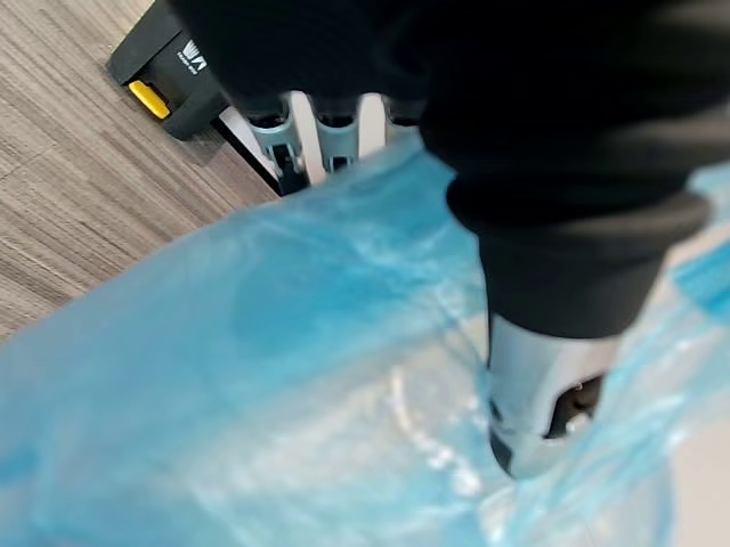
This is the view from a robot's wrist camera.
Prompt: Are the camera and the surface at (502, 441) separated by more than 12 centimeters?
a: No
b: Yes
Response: a

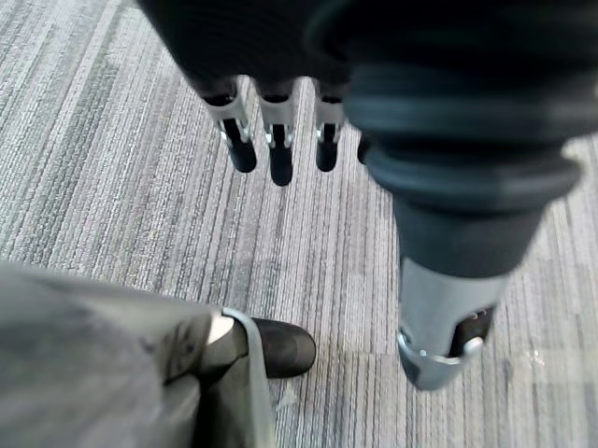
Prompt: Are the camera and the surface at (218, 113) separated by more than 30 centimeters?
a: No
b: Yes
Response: a

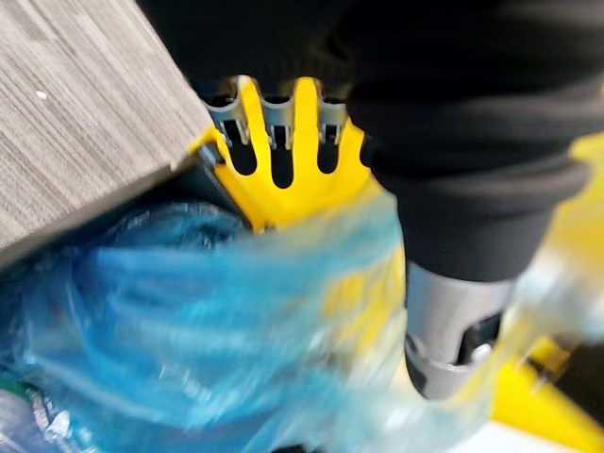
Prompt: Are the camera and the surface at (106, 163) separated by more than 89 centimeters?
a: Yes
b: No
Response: b

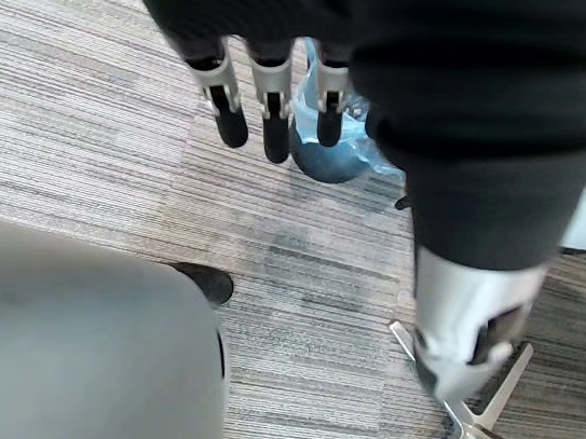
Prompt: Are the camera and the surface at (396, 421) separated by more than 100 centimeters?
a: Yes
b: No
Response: b

